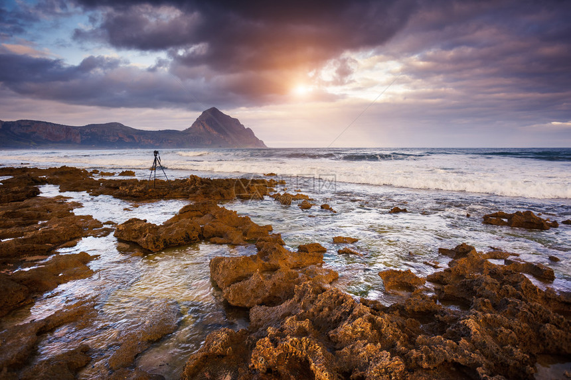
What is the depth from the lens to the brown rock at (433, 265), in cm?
480.1
